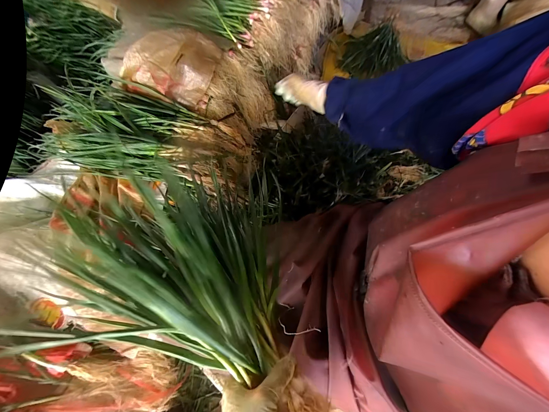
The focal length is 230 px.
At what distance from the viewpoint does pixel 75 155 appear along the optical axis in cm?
60.6

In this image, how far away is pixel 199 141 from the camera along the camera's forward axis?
622 mm

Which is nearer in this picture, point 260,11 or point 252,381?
point 252,381

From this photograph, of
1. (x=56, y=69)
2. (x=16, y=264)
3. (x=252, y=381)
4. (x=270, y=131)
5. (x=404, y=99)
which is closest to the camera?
(x=252, y=381)

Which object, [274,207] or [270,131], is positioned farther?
[270,131]

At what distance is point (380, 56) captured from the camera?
1.160 m

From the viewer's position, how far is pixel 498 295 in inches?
6.47

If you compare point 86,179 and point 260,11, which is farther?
point 260,11

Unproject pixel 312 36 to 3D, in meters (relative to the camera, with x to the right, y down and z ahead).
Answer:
(0.149, -0.667, 0.918)

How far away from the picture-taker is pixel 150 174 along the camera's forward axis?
61.8cm

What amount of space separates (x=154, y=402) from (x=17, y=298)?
391 mm

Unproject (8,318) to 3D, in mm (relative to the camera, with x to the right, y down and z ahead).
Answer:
(-560, 237, 491)

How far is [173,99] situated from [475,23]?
1833 millimetres

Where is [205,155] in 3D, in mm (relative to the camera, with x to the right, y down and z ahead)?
(-179, -131, 608)

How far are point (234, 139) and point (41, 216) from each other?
1.702ft

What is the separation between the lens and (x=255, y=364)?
279mm

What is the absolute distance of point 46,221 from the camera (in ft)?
1.855

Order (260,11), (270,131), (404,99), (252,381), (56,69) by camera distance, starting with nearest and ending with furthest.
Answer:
1. (252,381)
2. (404,99)
3. (260,11)
4. (270,131)
5. (56,69)

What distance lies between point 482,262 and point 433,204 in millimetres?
92

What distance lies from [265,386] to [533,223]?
274 millimetres

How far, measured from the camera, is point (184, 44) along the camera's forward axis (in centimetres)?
64.9

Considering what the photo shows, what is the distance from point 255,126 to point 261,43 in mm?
256

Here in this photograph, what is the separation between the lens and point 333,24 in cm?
103.5
